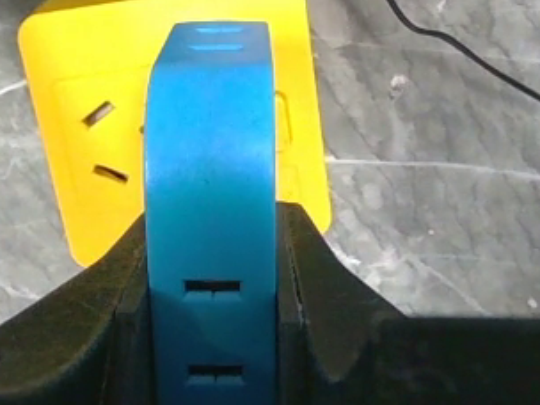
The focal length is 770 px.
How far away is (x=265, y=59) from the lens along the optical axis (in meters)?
0.103

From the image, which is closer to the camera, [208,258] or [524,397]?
[524,397]

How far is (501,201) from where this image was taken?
0.886 feet

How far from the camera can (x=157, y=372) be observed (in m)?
0.104

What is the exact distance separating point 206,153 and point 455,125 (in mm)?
180

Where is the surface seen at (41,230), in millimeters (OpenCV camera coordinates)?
(-80, 9, 272)

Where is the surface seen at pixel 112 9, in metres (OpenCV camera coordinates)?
(-0.031, -0.039, 0.150)

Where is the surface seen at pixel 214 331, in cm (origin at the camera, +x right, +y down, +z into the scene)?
(-0.7, 1.6, 10.2)

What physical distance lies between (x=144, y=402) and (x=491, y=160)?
0.614 feet

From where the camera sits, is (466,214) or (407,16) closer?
(407,16)

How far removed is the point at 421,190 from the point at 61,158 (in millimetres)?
142

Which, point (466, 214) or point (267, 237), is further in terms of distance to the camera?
point (466, 214)

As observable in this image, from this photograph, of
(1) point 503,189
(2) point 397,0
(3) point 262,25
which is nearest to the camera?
(3) point 262,25

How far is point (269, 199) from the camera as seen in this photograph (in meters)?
0.094

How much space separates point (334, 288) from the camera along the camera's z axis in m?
0.099

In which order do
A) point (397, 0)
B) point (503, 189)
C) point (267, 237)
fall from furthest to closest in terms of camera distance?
point (503, 189), point (397, 0), point (267, 237)

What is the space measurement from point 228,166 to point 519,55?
0.600 ft

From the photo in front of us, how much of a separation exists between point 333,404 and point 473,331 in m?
0.022

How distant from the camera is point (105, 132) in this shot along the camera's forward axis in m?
0.161

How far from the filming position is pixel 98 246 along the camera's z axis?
0.567 ft

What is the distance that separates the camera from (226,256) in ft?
0.319

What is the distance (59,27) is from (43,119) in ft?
0.067

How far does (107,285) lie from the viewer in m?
0.100
